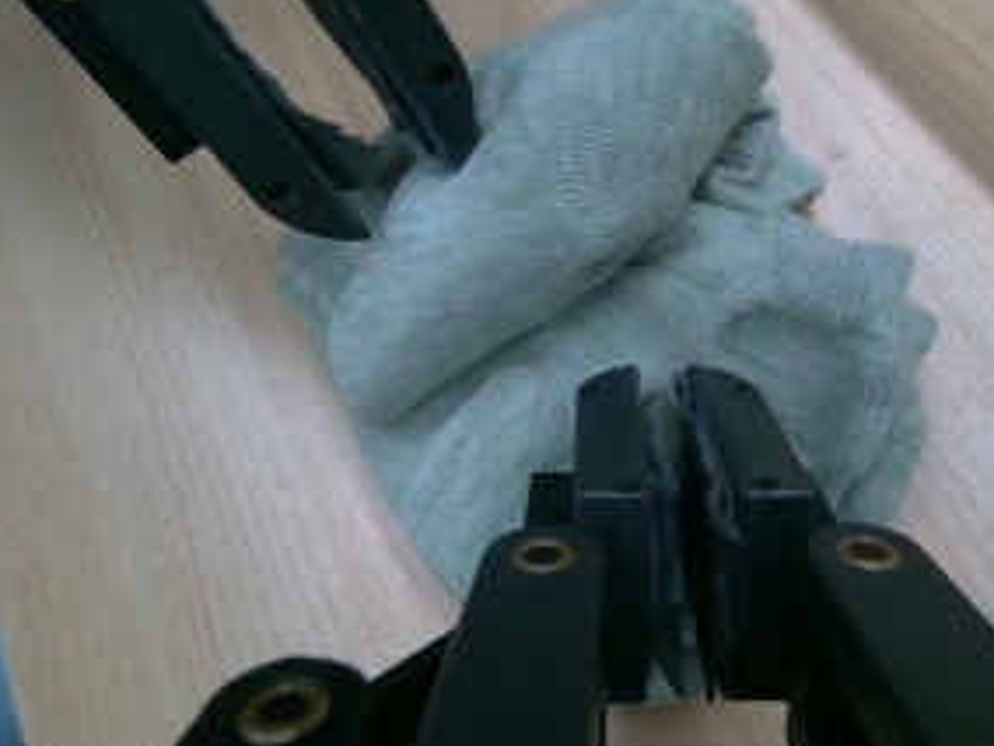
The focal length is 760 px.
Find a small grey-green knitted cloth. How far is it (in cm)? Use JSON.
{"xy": [610, 246], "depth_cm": 8.7}
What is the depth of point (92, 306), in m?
0.139
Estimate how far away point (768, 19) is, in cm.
14.0
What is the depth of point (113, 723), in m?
0.115
